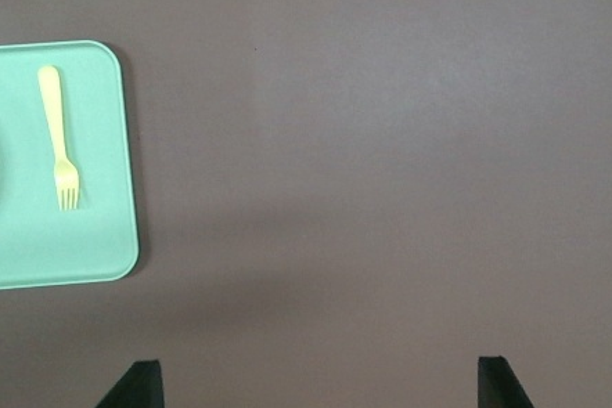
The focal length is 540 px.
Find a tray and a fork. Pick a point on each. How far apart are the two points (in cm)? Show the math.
Tray: at (13, 241), depth ~ 59.2 cm
Fork: at (50, 79), depth ~ 57.8 cm
Offset across the image ~ 18.5 cm
Depth offset = 59.2 - 57.8 = 1.4 cm
Total distance = sqrt(offset across the image**2 + depth offset**2) = sqrt(18.5**2 + 1.4**2) = 18.6 cm
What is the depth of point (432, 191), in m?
0.609
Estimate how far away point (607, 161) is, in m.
0.613
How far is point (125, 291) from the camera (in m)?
0.604
